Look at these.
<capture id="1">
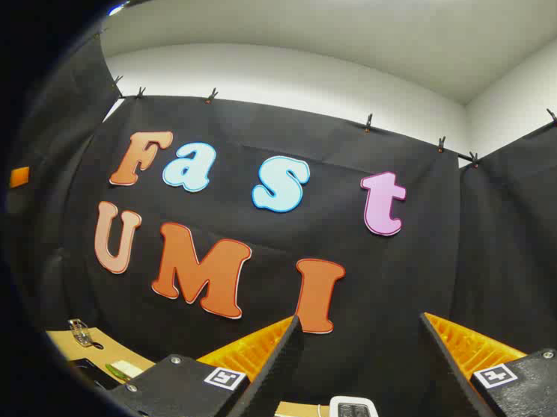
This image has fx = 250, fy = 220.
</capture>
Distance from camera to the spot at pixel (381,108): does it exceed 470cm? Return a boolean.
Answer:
false
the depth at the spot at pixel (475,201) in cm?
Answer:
about 80.3cm
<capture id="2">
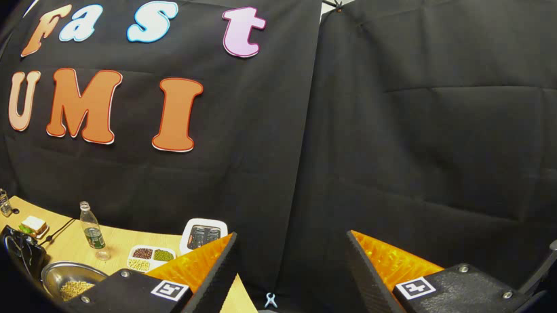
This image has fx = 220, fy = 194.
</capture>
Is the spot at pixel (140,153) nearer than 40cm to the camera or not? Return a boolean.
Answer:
false
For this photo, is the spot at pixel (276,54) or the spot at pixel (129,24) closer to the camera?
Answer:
the spot at pixel (129,24)
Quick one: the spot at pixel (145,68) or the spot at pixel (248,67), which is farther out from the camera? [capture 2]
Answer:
the spot at pixel (248,67)
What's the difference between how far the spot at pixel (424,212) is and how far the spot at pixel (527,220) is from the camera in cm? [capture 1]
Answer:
about 36.9cm
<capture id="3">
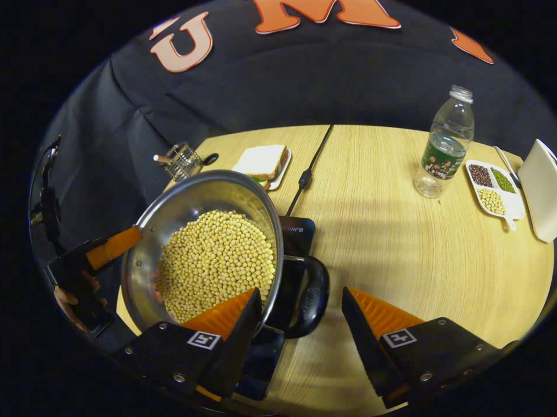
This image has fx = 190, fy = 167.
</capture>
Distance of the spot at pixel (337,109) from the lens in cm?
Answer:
about 44.4cm
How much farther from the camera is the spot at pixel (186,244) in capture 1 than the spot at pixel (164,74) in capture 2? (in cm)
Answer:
12.3cm
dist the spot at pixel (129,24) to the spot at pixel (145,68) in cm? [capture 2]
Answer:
about 26.3cm
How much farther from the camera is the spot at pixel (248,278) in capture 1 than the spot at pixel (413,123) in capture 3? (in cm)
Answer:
41.4cm
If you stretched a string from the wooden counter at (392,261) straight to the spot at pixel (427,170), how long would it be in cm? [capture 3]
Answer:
about 16.0cm
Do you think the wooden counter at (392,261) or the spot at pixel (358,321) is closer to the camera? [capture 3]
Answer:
the spot at pixel (358,321)
